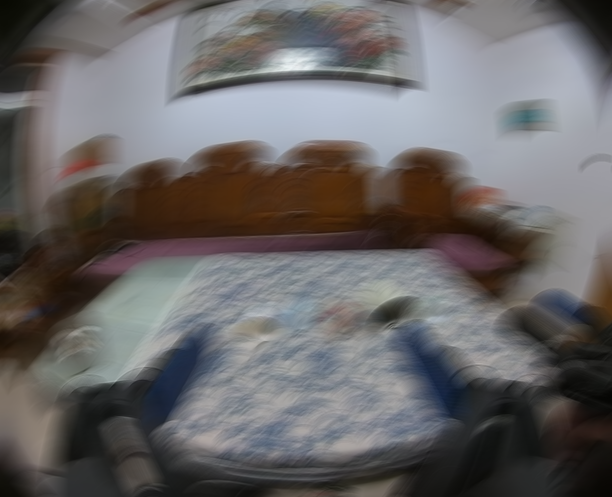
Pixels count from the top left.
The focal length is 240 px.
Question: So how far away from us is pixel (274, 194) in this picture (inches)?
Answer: 62.1

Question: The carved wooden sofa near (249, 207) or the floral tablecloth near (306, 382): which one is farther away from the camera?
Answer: carved wooden sofa

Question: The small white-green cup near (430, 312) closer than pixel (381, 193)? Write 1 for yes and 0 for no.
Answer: 1

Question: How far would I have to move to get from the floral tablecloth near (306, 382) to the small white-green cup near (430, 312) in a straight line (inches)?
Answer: 14.0

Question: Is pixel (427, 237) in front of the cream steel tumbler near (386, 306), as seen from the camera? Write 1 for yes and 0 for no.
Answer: 0

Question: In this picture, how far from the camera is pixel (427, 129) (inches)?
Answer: 57.3

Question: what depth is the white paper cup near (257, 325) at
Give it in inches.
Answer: 19.3

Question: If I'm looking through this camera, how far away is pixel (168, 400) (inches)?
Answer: 2.5

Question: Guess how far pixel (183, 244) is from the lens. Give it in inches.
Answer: 59.2

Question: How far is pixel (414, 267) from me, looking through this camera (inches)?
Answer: 33.8

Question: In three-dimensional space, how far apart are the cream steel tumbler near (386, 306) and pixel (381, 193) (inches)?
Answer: 51.4

